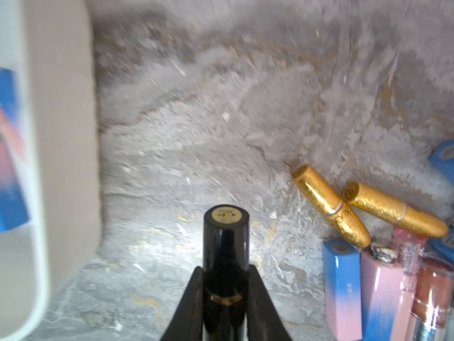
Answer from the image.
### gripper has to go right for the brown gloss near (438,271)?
yes

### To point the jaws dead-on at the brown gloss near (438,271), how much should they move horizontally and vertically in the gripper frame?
right: 16.0 cm / down: 4.2 cm

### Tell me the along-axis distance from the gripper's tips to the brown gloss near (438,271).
3.5 cm

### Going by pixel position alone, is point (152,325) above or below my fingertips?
below

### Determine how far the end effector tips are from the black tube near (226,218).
3.4 cm

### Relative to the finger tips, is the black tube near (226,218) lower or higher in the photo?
higher

